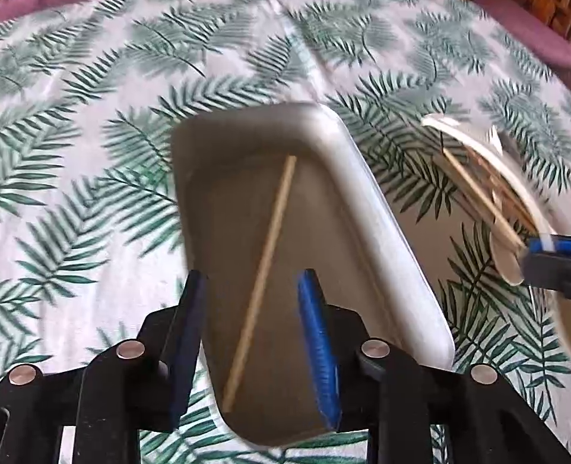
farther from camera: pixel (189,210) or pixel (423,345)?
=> Comparing how far pixel (189,210) and pixel (423,345) are from the camera, the farther is pixel (189,210).
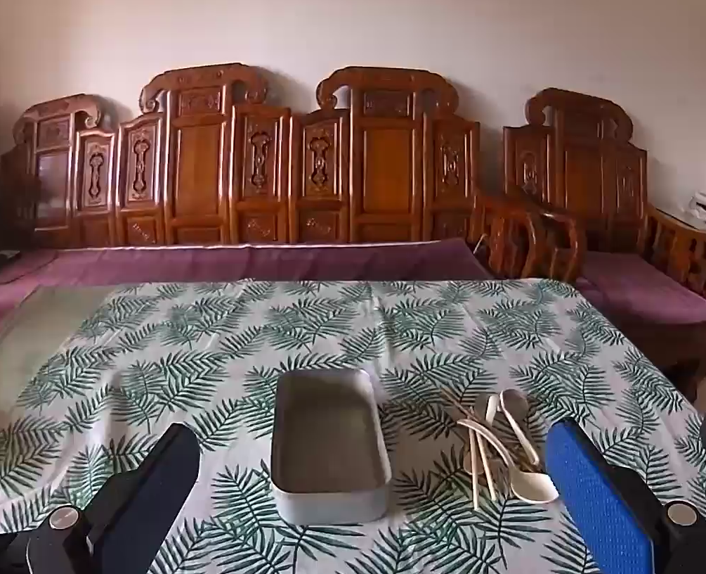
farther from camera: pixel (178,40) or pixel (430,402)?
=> Comparing how far pixel (178,40) and pixel (430,402) are from the camera, the farther is pixel (178,40).
